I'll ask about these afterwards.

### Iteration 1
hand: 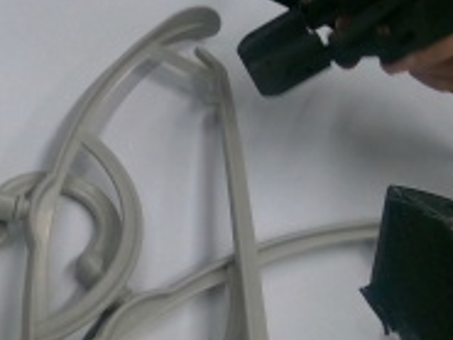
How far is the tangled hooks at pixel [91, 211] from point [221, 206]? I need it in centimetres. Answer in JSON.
{"answer_cm": 7.5}

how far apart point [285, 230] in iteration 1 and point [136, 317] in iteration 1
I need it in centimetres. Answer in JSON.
{"answer_cm": 11.1}


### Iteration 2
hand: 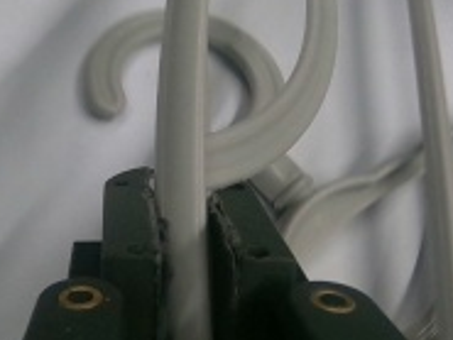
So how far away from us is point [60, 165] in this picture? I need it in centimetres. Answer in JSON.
{"answer_cm": 15.2}

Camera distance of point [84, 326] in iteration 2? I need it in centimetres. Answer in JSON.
{"answer_cm": 6.5}

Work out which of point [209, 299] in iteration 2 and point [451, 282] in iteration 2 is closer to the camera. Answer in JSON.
{"answer": "point [209, 299] in iteration 2"}

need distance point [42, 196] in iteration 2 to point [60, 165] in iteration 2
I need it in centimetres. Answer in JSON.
{"answer_cm": 1.2}

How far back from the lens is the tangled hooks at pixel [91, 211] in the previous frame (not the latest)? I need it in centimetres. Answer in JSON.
{"answer_cm": 25.6}

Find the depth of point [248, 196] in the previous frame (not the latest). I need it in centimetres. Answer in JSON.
{"answer_cm": 28.3}

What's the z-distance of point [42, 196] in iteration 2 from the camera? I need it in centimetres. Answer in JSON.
{"answer_cm": 14.5}

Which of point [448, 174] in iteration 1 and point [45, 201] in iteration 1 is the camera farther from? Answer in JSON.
{"answer": "point [448, 174] in iteration 1"}

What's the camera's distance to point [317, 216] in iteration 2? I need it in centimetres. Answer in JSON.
{"answer_cm": 16.0}

